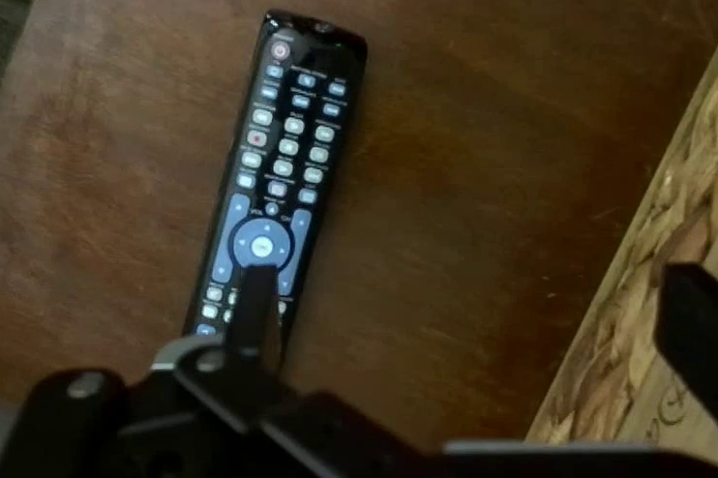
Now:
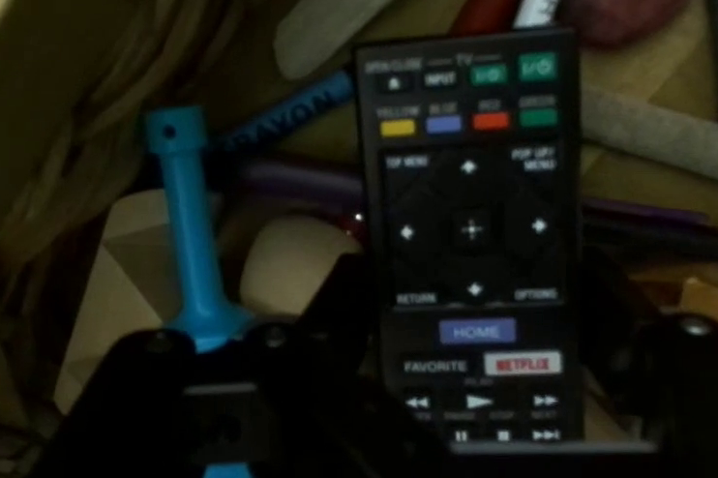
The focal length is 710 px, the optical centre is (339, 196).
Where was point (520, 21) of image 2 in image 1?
out of view
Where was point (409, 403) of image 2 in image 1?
on the gripper
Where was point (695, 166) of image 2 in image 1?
out of view
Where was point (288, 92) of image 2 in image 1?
hidden
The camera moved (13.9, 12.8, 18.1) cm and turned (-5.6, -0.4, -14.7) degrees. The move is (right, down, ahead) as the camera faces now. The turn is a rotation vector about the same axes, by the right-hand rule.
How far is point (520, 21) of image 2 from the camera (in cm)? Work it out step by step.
Match in image 1: out of view, so can't triangulate
Estimated depth ≈ 17.2 cm
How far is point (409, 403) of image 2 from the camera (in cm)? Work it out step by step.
Match in image 1: it moves with the camera, so can't triangulate
Estimated depth ≈ 9.6 cm
